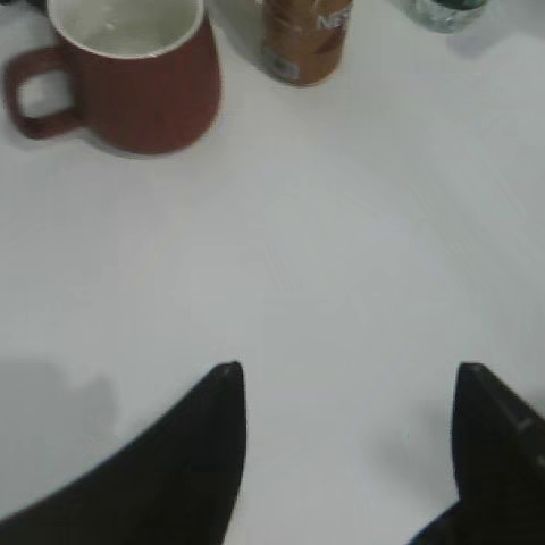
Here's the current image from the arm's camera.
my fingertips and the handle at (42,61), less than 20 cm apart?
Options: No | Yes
No

